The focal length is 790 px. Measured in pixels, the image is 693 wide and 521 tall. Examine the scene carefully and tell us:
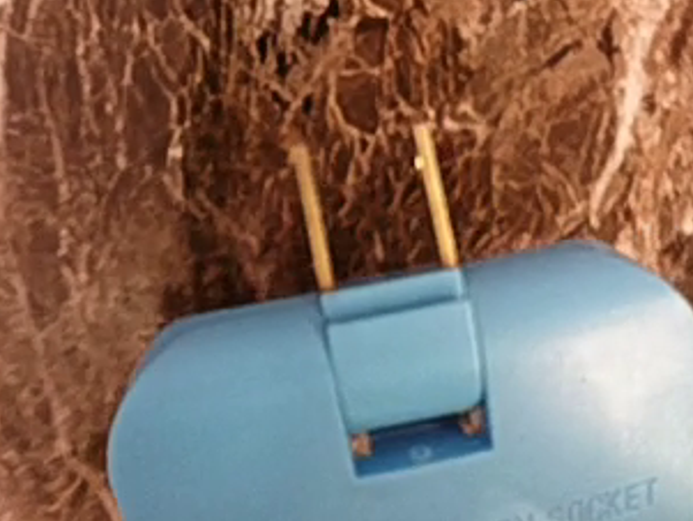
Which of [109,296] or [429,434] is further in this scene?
[109,296]

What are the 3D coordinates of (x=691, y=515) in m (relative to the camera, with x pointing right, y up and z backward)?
(0.039, -0.030, -0.082)

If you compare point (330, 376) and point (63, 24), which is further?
point (63, 24)

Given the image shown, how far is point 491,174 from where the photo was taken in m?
0.122

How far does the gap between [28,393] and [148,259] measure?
4.1cm

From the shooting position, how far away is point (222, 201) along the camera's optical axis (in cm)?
12.9

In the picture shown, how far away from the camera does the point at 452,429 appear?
8.2 cm

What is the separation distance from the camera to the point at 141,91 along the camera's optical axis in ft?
0.411

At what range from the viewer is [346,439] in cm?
7.7

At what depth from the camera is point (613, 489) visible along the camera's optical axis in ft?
0.264

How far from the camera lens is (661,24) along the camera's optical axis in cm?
11.1

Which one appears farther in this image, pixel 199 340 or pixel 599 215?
pixel 599 215

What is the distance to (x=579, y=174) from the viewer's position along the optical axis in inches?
4.74

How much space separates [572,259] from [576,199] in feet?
0.145

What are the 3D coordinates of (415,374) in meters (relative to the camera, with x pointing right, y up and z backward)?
(0.007, -0.011, -0.077)

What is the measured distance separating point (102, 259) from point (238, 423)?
7.0 centimetres

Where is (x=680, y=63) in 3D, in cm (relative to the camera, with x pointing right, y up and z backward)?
(5.2, 2.9, -11.3)

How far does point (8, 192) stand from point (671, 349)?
0.370 feet

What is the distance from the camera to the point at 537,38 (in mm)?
115

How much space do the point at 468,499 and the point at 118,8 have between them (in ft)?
0.304

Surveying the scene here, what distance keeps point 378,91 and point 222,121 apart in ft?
0.085
